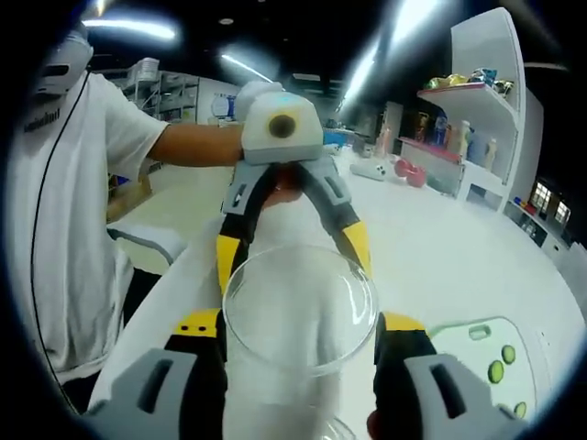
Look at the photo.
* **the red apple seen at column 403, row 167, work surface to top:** 7.7 centimetres.
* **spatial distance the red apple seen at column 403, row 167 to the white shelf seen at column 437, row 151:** 33.6 centimetres.
